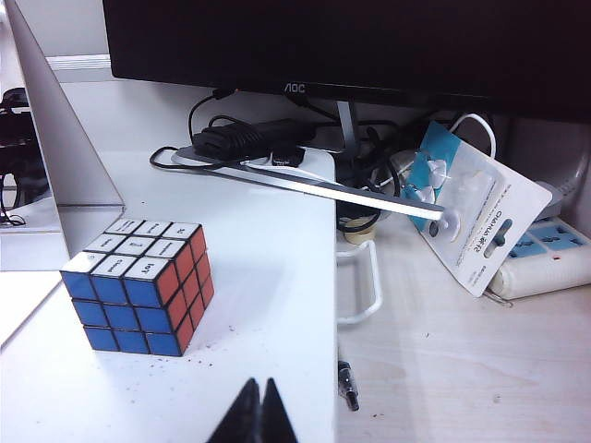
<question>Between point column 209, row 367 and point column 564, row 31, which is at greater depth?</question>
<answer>My answer is point column 564, row 31.</answer>
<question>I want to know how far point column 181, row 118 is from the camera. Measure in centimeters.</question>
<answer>Roughly 59.7 centimeters from the viewpoint.</answer>
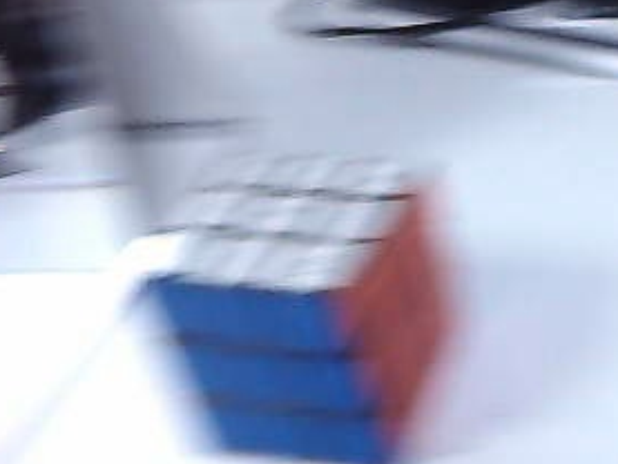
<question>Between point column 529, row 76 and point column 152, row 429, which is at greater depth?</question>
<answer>My answer is point column 529, row 76.</answer>
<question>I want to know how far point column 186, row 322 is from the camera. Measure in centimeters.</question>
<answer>Roughly 25.0 centimeters from the viewpoint.</answer>
